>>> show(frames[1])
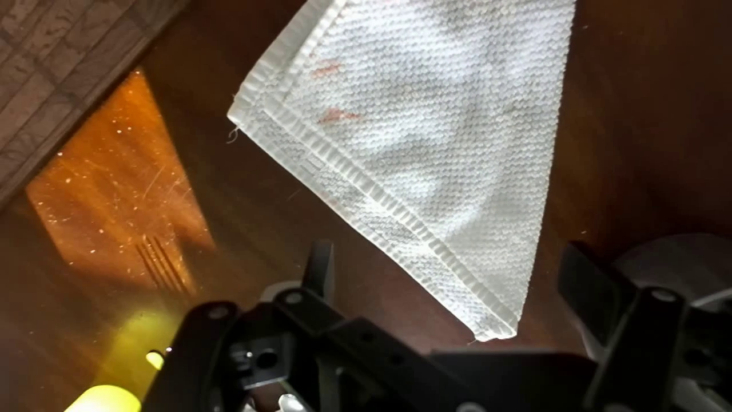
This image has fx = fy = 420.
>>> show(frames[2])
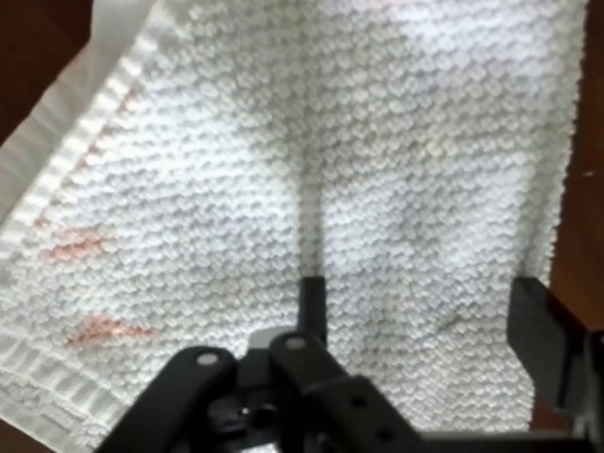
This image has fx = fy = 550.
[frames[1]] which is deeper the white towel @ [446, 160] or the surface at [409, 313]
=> The surface at [409, 313]
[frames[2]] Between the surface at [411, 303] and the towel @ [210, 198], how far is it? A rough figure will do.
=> 68 millimetres
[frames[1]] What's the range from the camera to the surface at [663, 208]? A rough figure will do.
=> 291 millimetres
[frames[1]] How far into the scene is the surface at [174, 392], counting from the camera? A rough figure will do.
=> 82 millimetres
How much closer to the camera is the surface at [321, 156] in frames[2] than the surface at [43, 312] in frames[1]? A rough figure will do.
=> 206 millimetres
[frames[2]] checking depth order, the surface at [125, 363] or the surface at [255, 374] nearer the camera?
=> The surface at [255, 374]
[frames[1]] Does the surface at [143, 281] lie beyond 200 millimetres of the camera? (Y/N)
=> Y
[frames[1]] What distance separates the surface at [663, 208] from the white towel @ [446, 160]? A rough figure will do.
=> 156 millimetres
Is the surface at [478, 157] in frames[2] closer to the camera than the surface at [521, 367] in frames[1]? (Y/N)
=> N
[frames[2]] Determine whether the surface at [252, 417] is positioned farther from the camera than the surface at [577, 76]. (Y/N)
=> N
